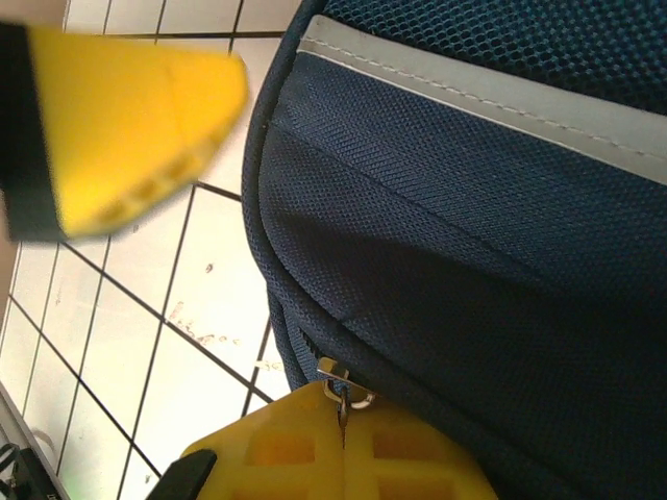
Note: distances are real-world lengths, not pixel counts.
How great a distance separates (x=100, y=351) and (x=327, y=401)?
0.332 m

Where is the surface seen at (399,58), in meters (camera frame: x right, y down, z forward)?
(0.015, -0.045, 0.094)

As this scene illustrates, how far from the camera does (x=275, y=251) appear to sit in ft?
0.307

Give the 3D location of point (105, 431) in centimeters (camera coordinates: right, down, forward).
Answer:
(-18.4, 14.3, 32.9)

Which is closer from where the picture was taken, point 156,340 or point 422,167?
point 422,167

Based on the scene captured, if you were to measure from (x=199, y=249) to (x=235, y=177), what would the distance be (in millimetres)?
55

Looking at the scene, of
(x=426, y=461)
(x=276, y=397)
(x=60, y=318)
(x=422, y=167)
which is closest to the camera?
(x=426, y=461)

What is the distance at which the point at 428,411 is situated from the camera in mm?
66

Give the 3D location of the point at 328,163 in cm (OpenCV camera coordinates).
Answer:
(-0.1, -2.2, 9.8)

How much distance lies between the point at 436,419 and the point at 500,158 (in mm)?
46

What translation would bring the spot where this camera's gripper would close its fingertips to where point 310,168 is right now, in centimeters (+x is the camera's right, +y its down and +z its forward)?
(-0.8, -5.5, 0.7)

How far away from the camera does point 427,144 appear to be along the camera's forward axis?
0.083m

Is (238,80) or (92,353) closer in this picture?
(238,80)

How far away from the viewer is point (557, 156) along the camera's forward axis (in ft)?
0.224

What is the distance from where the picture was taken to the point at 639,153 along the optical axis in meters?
0.062

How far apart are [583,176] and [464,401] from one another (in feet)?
0.133

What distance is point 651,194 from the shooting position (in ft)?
0.198

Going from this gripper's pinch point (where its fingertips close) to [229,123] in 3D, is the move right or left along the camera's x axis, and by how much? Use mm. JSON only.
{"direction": "left", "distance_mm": 29}

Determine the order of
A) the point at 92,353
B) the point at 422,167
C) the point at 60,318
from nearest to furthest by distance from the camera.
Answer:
the point at 422,167
the point at 92,353
the point at 60,318

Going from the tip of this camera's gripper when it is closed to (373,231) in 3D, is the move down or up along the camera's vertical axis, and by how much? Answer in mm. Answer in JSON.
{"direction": "up", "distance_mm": 39}

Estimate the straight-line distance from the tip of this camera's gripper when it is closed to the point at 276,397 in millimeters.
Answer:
142

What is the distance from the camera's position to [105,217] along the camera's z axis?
11.0 cm

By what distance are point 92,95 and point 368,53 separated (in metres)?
0.071

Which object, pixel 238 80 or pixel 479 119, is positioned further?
pixel 238 80

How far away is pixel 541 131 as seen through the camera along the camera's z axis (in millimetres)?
71

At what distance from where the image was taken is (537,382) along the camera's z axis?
60 millimetres
